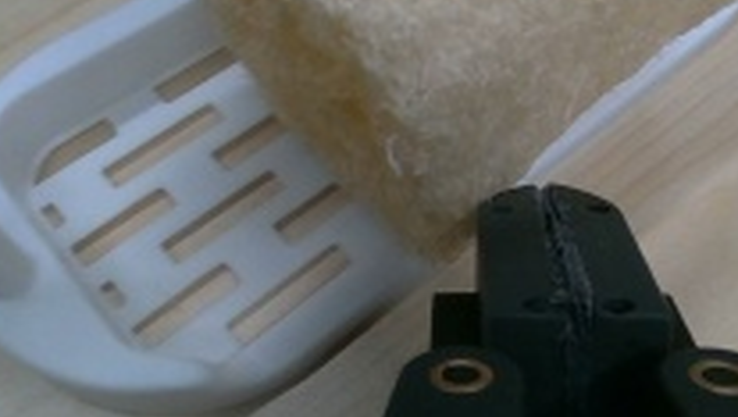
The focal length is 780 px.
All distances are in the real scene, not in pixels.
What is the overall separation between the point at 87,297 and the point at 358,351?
0.041 meters

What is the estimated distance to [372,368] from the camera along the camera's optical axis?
0.408 feet

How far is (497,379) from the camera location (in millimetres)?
70

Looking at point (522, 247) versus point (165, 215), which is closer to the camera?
point (522, 247)

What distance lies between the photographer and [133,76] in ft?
0.468

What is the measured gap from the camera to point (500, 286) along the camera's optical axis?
0.267 ft

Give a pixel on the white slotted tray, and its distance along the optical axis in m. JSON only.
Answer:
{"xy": [162, 258], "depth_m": 0.132}

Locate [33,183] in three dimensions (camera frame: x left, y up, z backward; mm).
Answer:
(55, 4, -138)

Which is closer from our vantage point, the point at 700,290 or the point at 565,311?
the point at 565,311

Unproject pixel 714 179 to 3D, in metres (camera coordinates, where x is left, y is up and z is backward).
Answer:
(-0.065, 0.005, -0.137)

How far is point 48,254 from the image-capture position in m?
0.118

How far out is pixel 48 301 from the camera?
4.51 inches

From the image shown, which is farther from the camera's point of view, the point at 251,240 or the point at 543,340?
the point at 251,240

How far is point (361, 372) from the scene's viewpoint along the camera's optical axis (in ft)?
0.407

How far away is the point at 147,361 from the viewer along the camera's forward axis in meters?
0.111

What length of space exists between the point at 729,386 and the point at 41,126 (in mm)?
116

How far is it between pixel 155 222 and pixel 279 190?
21mm
